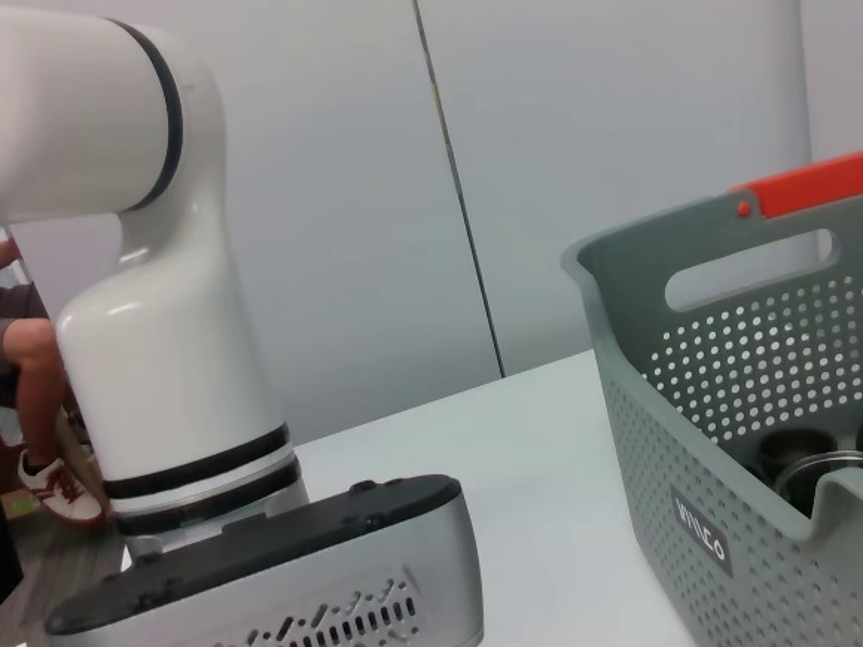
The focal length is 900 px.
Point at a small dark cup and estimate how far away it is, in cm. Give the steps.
Position in the image: (784, 446)
Endpoints: (761, 463), (821, 431)
Span in the image = √((821 - 761)² + (463 - 431)²) = 68 px
True span ≈ 4.6 cm
Distance from the camera = focal length × true span / span in the image = 900 × 4.6 / 68 = 60.9 cm
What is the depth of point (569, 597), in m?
0.538
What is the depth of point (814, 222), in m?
0.563
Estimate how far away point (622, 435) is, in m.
0.498
